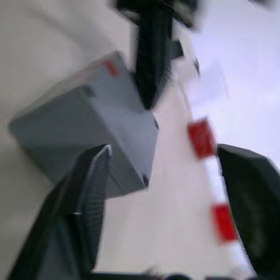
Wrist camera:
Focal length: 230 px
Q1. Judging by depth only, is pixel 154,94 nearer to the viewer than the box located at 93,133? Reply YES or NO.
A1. NO

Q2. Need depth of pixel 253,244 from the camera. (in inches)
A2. Approximately 2.9 in.

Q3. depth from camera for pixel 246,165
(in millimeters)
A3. It's about 79 mm away.

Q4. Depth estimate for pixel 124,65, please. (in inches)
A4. It's 6.6 in away.

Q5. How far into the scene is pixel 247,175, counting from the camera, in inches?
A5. The camera is 3.1 in from pixel 247,175.

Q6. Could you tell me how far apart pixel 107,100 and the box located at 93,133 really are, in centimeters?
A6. Straight line: 2.0 cm.

